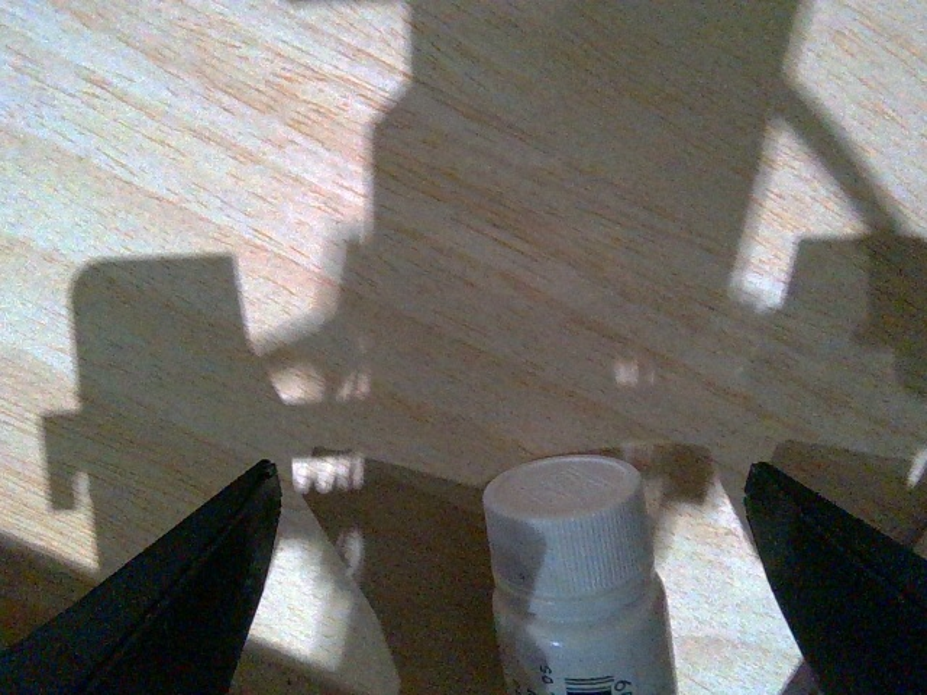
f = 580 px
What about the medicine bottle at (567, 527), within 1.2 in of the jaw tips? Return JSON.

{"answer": true}

